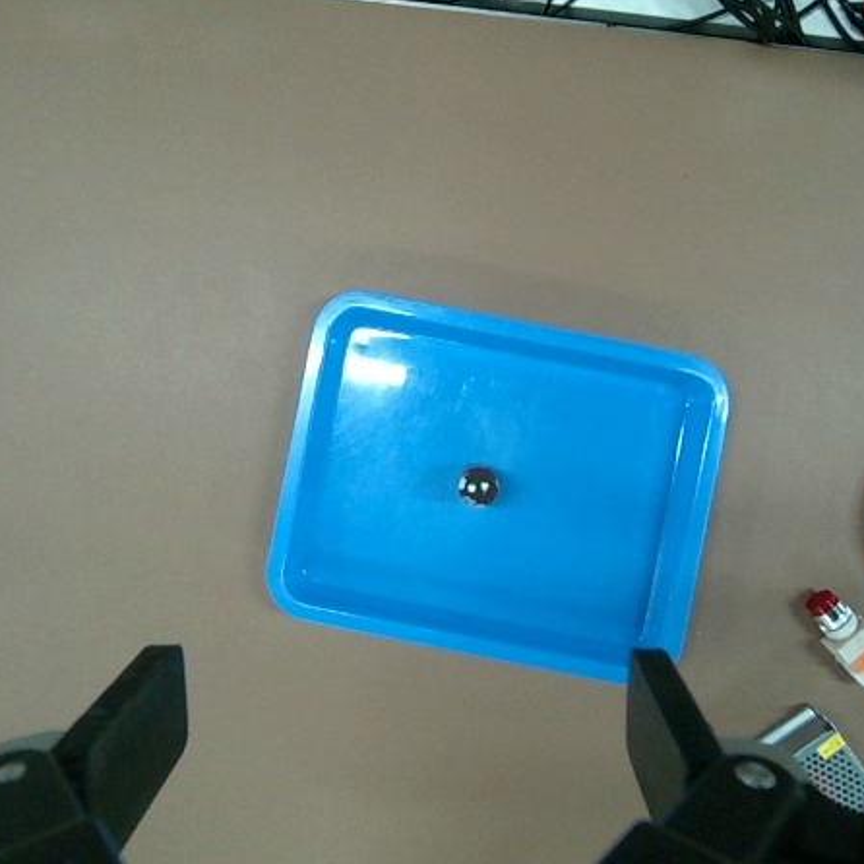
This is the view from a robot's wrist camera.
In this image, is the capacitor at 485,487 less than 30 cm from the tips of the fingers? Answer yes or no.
No.
